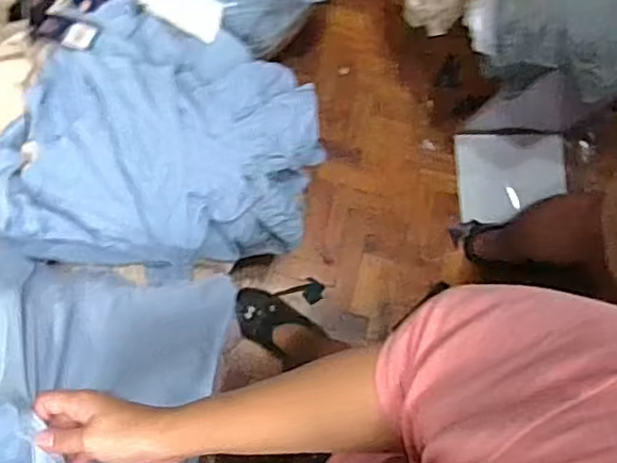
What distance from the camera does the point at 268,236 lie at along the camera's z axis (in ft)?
3.359

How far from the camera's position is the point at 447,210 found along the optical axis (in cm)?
150.2

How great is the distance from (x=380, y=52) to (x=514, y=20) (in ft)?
1.862

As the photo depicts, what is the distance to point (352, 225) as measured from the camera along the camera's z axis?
146.9cm

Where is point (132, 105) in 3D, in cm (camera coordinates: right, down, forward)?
(-23.1, -16.3, 84.8)

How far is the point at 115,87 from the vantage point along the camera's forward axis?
84.6 cm

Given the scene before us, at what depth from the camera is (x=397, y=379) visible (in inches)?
15.09

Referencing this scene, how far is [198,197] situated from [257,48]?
36.3 centimetres

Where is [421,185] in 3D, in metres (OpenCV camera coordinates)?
(0.260, -0.104, 1.505)

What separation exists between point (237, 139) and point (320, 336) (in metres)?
0.638

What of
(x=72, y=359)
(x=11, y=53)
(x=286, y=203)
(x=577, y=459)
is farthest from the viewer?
(x=286, y=203)

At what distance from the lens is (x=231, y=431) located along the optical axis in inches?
17.89

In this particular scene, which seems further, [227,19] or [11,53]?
[227,19]

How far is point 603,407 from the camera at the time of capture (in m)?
0.198

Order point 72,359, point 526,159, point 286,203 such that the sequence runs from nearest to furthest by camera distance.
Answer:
point 72,359 < point 286,203 < point 526,159

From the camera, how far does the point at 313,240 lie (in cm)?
144.2

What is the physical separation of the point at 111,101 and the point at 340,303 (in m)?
0.751

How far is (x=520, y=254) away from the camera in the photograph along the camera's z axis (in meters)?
1.244

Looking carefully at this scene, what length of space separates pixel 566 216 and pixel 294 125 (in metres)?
0.468

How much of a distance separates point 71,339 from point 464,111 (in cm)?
111.0

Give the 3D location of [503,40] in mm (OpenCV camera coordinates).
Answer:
(296, -289, 1002)

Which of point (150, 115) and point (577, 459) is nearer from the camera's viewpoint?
point (577, 459)

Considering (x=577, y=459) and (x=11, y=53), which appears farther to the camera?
(x=11, y=53)
